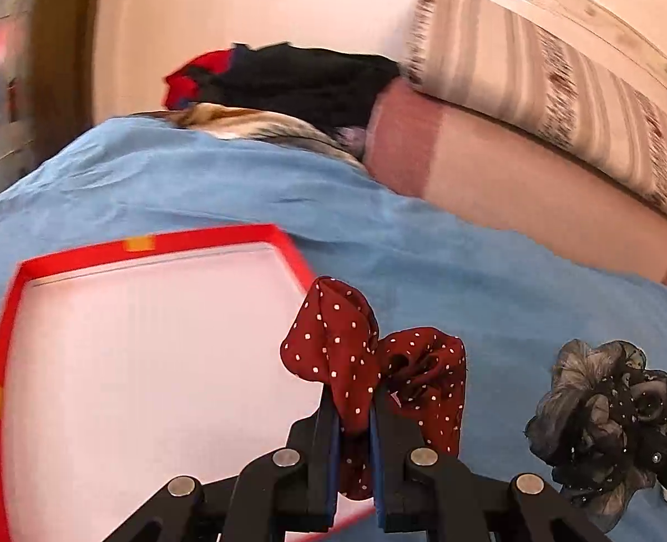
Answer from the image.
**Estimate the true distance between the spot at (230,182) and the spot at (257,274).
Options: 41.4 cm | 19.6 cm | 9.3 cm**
19.6 cm

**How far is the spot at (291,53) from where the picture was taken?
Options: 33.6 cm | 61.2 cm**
61.2 cm

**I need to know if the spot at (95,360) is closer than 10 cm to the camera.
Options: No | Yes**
No

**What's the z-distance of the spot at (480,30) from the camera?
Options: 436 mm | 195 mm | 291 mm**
436 mm

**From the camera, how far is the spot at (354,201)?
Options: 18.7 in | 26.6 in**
18.7 in

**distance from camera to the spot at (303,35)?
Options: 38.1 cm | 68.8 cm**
68.8 cm

